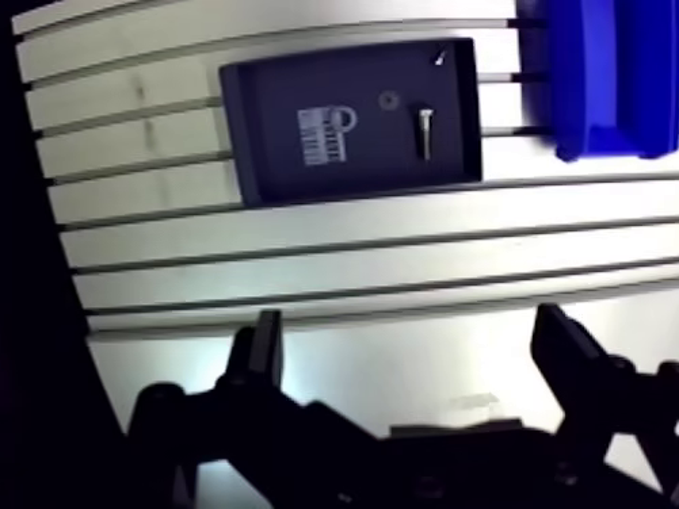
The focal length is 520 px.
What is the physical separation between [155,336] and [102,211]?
14.3 cm

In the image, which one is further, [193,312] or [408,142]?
[193,312]

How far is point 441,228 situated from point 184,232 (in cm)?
24.4

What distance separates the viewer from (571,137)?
1.331ft

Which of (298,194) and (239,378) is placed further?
(298,194)

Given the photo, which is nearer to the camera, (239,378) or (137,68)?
(239,378)

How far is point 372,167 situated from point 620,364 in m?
0.350

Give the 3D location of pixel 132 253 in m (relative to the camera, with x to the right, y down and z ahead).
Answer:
(-0.207, -0.001, 0.492)

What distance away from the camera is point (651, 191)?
0.473 metres

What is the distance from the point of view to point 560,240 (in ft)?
1.622

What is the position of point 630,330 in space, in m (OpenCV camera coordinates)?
(0.338, 0.087, 0.530)

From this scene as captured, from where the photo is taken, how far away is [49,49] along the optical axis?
40.5 centimetres

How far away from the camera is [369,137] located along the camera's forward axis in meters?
0.445

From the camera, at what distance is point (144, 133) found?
444mm

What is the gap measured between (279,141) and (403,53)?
0.131 meters

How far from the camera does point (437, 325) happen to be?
0.521 meters

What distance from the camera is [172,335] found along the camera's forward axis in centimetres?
52.2
